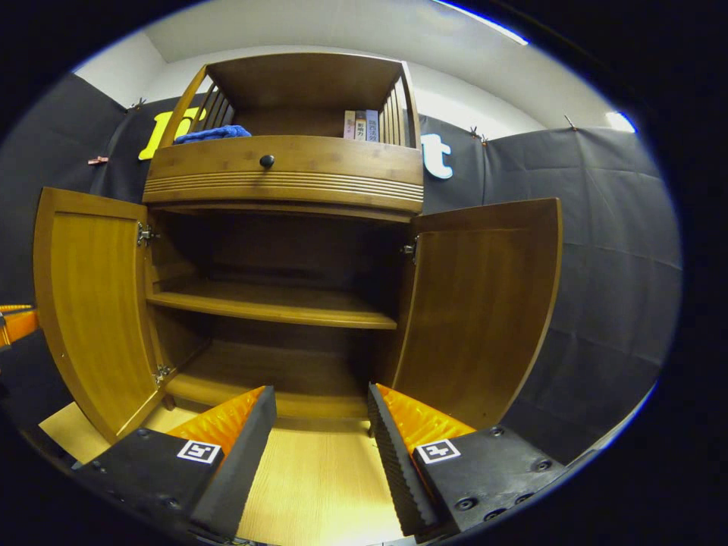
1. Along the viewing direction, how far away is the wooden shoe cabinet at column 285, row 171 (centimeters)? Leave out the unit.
37.6
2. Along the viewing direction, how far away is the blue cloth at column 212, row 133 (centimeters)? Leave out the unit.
36.6
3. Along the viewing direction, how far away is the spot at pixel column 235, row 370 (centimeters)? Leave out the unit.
58.0
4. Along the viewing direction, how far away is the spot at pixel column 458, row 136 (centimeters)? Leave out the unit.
108.8
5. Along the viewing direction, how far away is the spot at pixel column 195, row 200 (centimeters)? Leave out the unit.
34.7
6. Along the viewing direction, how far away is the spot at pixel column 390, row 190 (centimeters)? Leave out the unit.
41.1
